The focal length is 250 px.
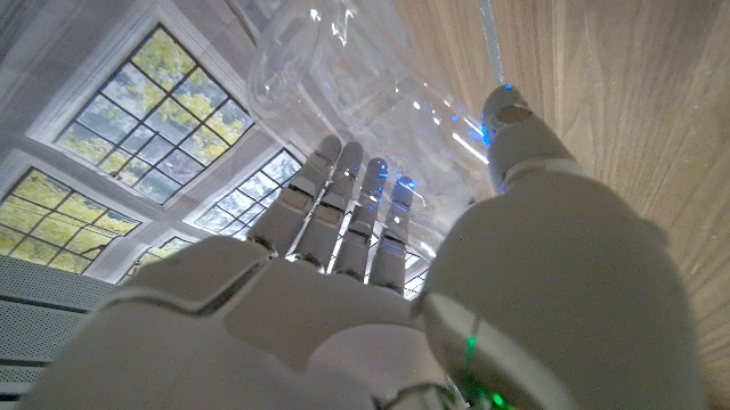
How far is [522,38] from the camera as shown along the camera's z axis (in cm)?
19.2

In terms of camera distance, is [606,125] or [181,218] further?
[181,218]

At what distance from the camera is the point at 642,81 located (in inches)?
5.16

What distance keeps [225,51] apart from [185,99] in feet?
0.325

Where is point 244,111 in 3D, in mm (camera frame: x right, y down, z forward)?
(-215, -164, 437)

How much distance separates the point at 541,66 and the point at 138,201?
666mm

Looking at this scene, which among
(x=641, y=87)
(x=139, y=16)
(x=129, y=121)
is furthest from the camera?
(x=129, y=121)

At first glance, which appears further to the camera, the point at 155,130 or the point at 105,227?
the point at 105,227

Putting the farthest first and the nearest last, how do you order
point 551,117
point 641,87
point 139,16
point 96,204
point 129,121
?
point 96,204 → point 129,121 → point 139,16 → point 551,117 → point 641,87

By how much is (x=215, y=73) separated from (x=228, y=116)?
0.064 metres

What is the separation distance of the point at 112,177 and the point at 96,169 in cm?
2.2

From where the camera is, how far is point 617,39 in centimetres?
13.1

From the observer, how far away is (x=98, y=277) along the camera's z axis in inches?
23.84

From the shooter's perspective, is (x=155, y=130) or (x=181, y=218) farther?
(x=181, y=218)

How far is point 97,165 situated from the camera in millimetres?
441

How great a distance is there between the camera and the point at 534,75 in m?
0.206

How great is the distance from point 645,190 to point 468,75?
0.217 metres

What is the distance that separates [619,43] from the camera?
131 millimetres

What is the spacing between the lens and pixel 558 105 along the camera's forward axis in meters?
0.199

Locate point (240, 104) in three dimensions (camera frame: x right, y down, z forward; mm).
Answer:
(-219, -172, 429)

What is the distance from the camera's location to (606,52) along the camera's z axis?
14.0 centimetres

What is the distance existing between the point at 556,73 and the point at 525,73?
0.115ft

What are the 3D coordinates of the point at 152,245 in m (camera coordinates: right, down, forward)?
(-0.500, 0.067, 0.584)
